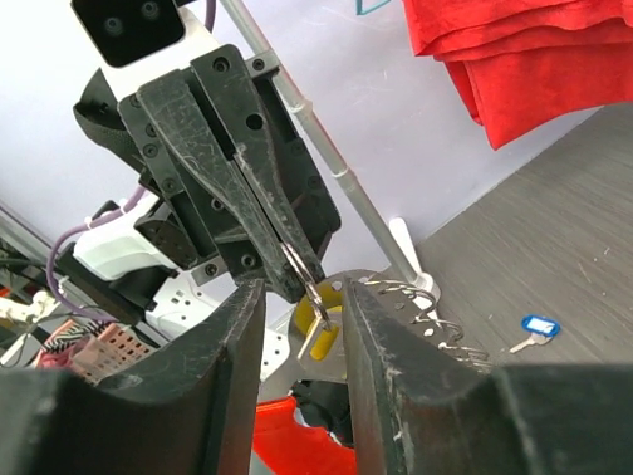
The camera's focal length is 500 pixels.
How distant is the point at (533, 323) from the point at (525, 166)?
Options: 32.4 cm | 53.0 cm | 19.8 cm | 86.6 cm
32.4 cm

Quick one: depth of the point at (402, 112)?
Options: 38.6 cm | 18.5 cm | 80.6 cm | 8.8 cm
80.6 cm

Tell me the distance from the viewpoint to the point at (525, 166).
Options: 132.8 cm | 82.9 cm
82.9 cm

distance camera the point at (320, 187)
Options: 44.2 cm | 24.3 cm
24.3 cm

